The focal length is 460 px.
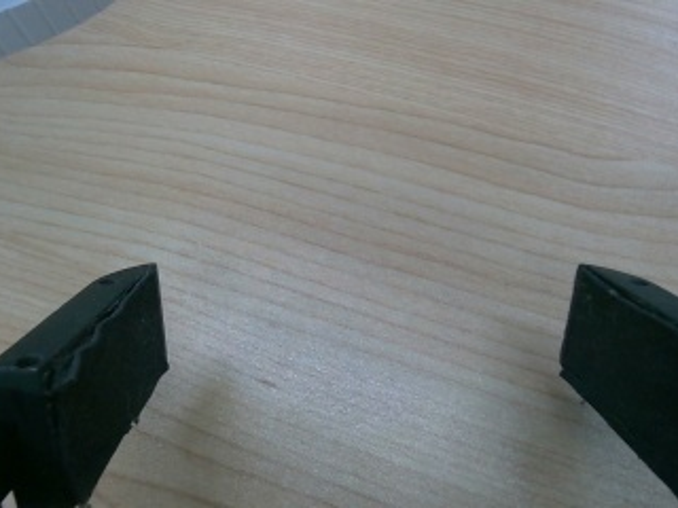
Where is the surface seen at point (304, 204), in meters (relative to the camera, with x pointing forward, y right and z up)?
(0.132, -0.010, 0.014)

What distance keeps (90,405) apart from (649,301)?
0.083 meters

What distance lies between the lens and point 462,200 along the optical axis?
0.428 ft

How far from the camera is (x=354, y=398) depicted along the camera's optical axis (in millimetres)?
106

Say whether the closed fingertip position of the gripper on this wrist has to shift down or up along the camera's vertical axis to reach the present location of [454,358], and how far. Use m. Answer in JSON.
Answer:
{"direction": "down", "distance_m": 0.018}

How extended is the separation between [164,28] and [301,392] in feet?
0.489

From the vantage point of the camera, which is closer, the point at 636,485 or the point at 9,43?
the point at 636,485

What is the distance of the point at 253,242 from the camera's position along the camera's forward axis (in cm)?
12.6

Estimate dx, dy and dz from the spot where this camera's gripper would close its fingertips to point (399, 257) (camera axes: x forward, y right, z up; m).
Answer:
(0.010, 0.011, 0.006)

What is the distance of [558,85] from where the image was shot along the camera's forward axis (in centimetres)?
15.0

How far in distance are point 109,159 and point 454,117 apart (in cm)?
11.0

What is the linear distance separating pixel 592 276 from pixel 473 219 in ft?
0.157

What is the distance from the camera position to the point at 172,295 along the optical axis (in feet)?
0.393

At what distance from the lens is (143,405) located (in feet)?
0.262

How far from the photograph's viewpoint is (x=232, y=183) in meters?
0.137

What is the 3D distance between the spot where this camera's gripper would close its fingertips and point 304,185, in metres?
0.038

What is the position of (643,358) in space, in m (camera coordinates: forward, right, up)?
(0.071, 0.046, -0.016)

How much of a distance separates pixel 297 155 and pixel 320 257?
0.119ft

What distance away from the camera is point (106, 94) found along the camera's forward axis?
0.158 m

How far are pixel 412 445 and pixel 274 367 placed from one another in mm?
36

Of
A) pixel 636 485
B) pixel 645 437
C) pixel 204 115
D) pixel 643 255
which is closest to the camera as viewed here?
pixel 645 437

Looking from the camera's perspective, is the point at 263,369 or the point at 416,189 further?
the point at 416,189

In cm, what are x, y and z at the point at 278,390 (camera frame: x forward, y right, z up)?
(10.7, -1.4, -3.2)

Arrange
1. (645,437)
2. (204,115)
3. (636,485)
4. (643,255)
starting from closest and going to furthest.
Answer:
(645,437) → (636,485) → (643,255) → (204,115)

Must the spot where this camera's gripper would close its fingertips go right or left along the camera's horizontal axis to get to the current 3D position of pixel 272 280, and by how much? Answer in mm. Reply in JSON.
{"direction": "left", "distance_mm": 23}

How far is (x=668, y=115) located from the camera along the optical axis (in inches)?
5.59

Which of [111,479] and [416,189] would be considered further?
[416,189]
